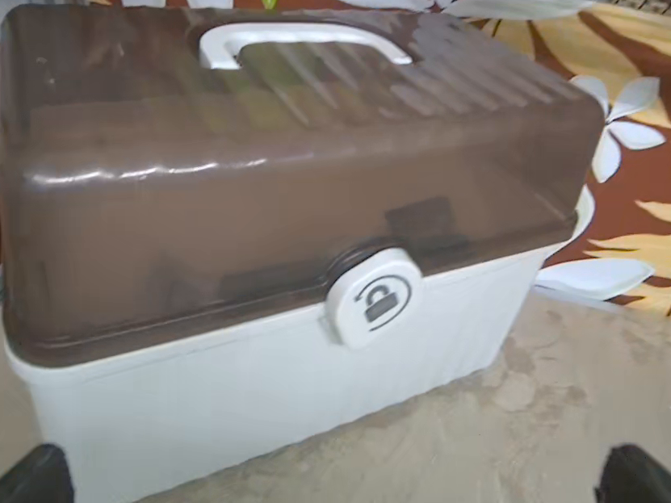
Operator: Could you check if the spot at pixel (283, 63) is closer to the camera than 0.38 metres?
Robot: yes
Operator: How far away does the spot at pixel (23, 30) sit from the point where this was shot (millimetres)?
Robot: 254 millimetres
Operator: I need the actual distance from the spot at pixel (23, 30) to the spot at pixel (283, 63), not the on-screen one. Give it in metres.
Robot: 0.13 metres
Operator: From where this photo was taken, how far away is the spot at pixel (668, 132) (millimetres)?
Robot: 460 millimetres
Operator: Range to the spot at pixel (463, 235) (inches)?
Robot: 12 inches
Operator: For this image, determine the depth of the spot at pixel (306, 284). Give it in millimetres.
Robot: 266 millimetres
